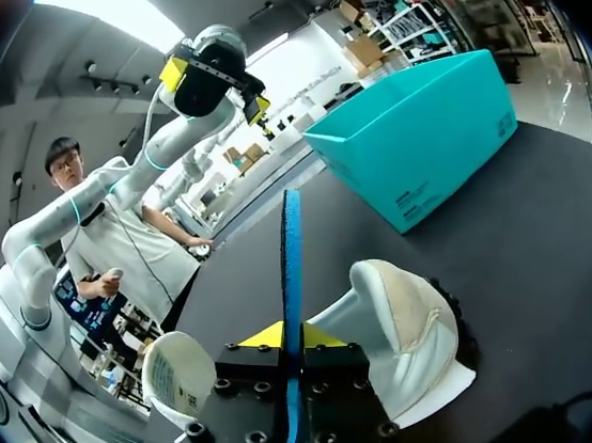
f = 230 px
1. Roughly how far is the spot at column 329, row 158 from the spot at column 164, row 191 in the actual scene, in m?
approximately 1.74 meters
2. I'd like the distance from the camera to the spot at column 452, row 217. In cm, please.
approximately 22 centimeters
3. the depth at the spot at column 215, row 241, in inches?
approximately 48 inches
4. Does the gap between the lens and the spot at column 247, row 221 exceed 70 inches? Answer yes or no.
no
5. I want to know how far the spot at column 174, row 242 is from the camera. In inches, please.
approximately 37 inches
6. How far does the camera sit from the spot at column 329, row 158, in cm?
approximately 41 centimeters
